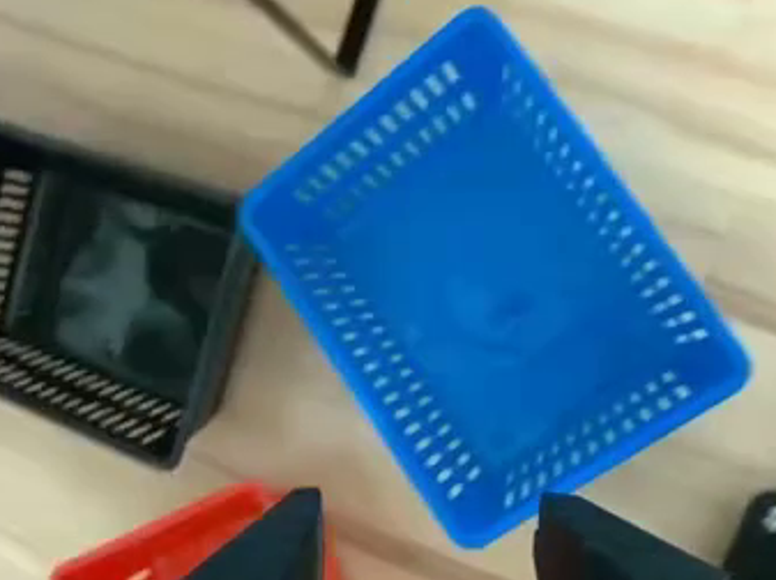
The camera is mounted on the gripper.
A gripper closing on the blue basket needs an opening of about 12 cm.
The camera is separated from the blue basket by 31 cm.
